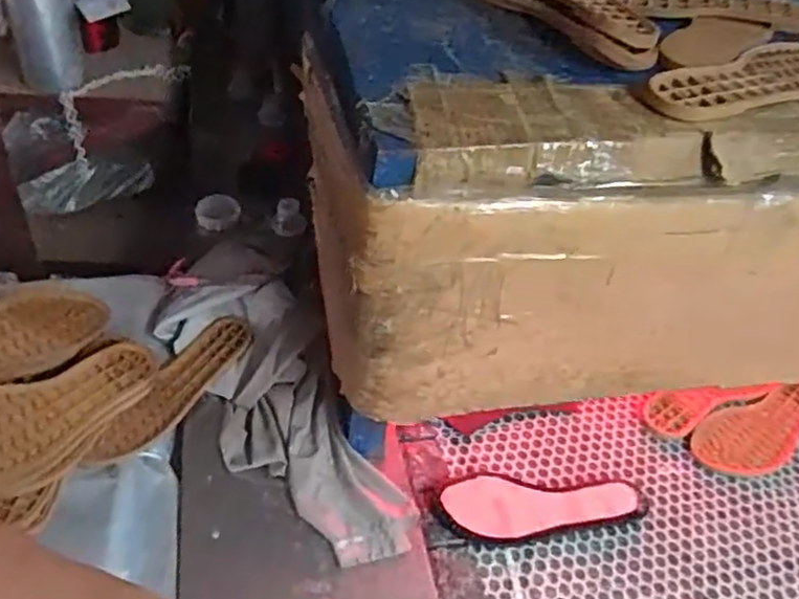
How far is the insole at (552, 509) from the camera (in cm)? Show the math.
Edges: (436, 507), (645, 507)
Real size ≈ 22.8 cm
Size in the image = 645 − 436 = 209 px
Focal length ≈ 680 px
Depth = focal length × real size / size in the image = 680 × 22.8 / 209 = 74.2 cm
